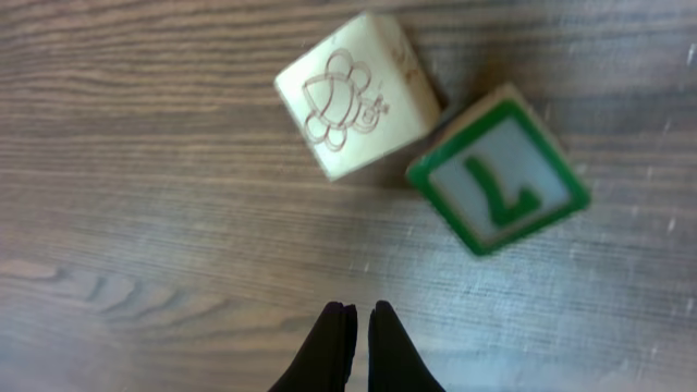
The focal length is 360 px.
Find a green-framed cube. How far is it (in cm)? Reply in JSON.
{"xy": [500, 169], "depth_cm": 7.8}
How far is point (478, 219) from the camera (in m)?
0.084
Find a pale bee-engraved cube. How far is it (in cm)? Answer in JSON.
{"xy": [357, 97], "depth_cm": 8.3}
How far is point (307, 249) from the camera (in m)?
0.145
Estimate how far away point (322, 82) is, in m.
0.085
